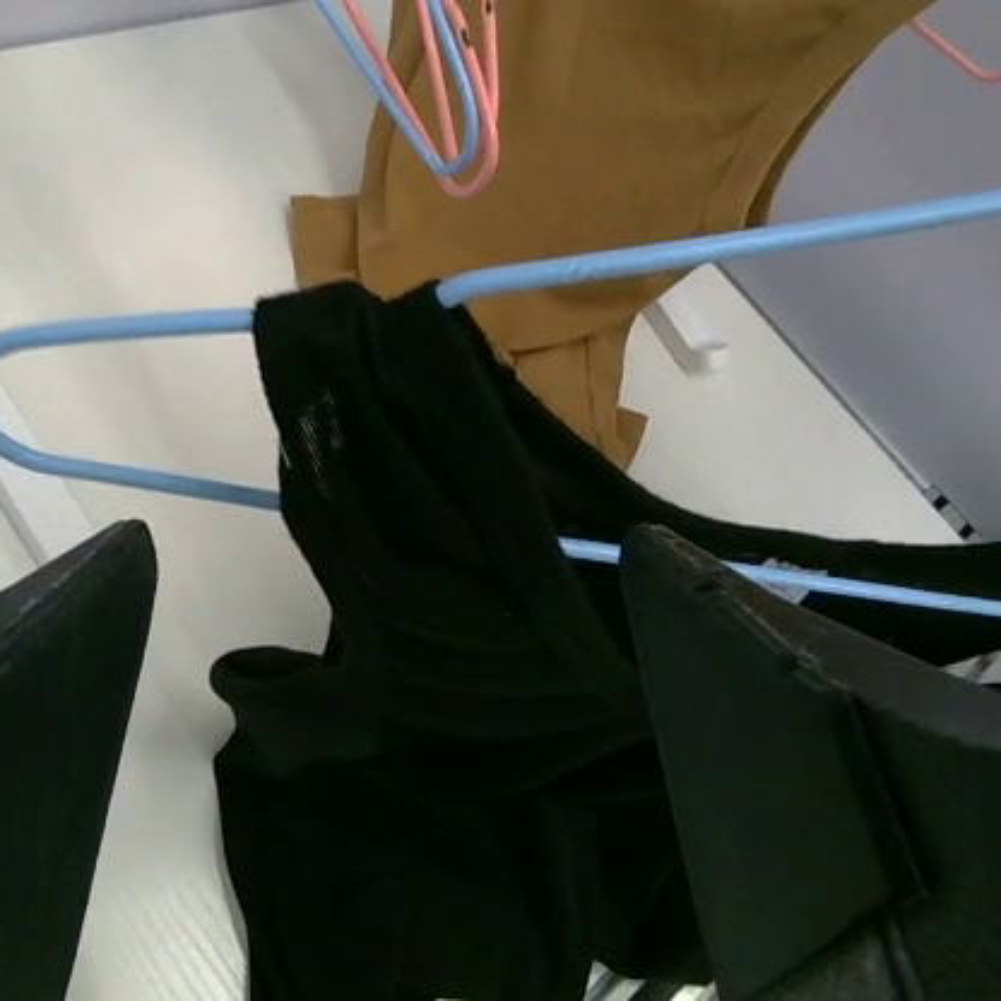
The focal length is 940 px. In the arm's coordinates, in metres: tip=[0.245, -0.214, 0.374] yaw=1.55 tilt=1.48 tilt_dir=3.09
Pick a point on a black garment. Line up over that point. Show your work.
Black garment: at (443, 790)
Spot straight below the gripper: (151, 896)
Error right in the picture ≈ 0.123 m
Error up in the picture ≈ 0.046 m
Picture right, in the arm's axes = (cos(yaw), sin(yaw)) = (cos(1.55), sin(1.55)) = (0.021, 1.000)
Picture up, in the arm's axes = (-sin(yaw), cos(yaw)) = (-1.000, 0.021)
Move = error right × picture right + error up × picture up = 0.123 × (0.021, 1.000) + 0.046 × (-1.000, 0.021) = (-0.043, 0.124) m
Goal = tip + move = (0.245, -0.214) + (-0.043, 0.124) = (0.202, -0.090) m
Distance to move = √((-0.043)² + 0.124²) = 0.131 m
Lined up before the move (within 0.02 m)? 0.131 ≥ 0.02, so no
